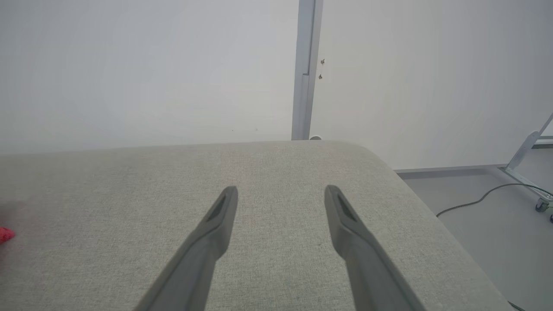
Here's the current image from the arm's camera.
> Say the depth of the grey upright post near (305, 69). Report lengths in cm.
About 53.9 centimeters from the camera.
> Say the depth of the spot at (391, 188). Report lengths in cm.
About 32.4 centimeters from the camera.
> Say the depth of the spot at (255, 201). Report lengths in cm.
About 27.7 centimeters from the camera.
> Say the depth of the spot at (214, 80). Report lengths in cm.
About 50.2 centimeters from the camera.
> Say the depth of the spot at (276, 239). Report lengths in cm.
About 22.9 centimeters from the camera.
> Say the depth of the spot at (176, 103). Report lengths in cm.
About 51.8 centimeters from the camera.
